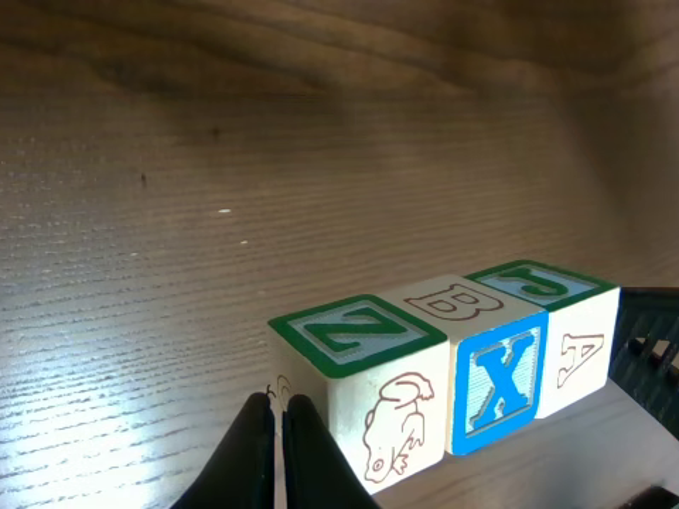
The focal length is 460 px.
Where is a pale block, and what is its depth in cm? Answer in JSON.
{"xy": [492, 324], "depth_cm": 10.0}
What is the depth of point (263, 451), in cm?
7.0
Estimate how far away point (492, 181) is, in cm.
28.4
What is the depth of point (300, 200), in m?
0.227
